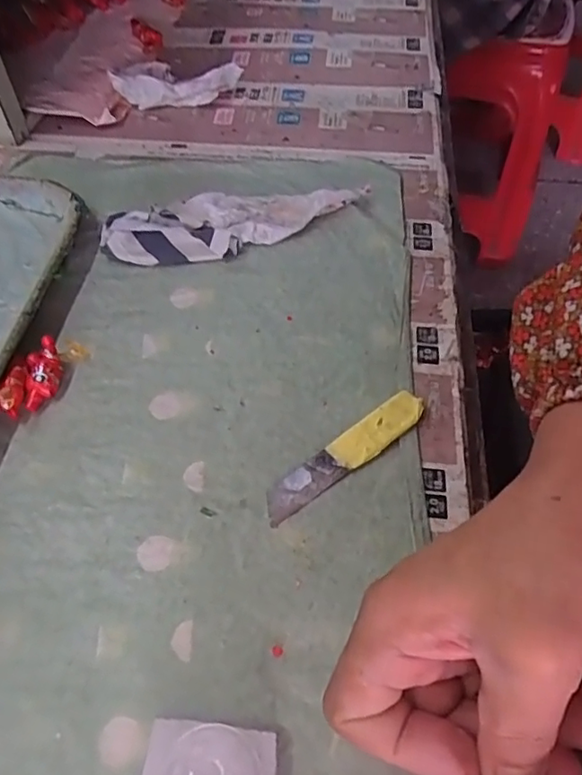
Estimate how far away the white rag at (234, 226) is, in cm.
40.4
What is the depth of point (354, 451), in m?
0.30
